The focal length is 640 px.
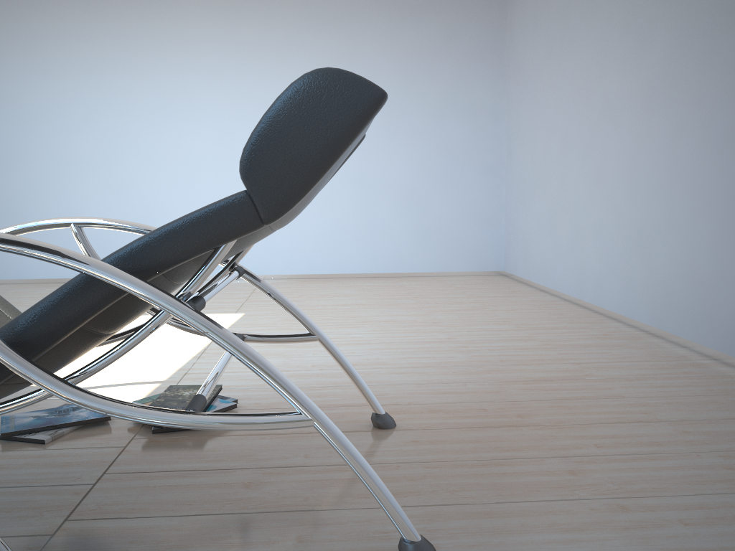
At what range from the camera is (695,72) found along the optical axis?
9.63ft

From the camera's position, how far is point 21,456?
1.80m

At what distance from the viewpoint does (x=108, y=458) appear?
69.9 inches

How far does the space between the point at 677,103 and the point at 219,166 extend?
4009mm

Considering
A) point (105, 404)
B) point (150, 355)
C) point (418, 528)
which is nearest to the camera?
point (105, 404)

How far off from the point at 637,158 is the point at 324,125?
9.28 feet

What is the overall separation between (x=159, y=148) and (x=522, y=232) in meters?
3.36

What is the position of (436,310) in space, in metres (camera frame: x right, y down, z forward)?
(0.45, 0.23, 4.18)

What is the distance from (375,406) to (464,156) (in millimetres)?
4399

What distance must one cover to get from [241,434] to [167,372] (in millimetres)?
867

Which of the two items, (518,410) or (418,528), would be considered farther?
(518,410)

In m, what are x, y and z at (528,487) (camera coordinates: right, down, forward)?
(0.40, 0.52, 1.57)

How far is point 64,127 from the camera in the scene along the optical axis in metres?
5.75

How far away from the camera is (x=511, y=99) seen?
19.1 ft

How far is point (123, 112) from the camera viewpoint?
18.9 feet

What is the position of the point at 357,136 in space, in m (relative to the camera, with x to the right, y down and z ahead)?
(-0.02, -0.26, 1.19)

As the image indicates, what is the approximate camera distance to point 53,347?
4.27ft

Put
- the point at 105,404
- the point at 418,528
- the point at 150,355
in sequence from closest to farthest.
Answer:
the point at 105,404 → the point at 418,528 → the point at 150,355

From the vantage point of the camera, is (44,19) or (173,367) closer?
(173,367)

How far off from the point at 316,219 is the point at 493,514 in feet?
15.5

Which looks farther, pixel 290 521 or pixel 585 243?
pixel 585 243

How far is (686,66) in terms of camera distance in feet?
9.85

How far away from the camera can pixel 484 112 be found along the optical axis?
236 inches
